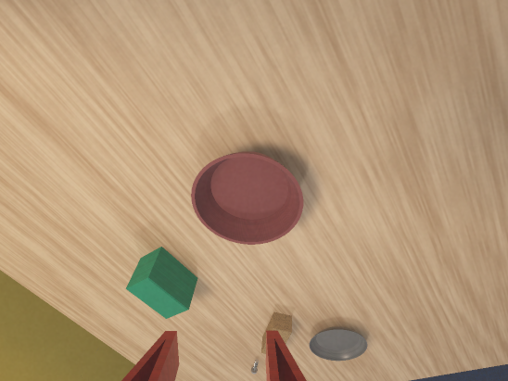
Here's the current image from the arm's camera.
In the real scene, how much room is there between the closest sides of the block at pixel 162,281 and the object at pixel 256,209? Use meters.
0.093 m
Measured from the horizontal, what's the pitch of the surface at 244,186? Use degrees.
0°
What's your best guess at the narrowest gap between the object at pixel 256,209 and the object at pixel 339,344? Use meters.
0.201 m
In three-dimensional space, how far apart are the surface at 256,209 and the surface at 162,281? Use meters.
0.143 m
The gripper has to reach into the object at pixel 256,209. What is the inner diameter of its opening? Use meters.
0.103 m
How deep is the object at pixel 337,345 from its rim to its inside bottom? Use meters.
0.011 m
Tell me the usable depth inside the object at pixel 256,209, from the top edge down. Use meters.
0.025 m
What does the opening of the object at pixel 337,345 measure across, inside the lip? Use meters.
0.082 m
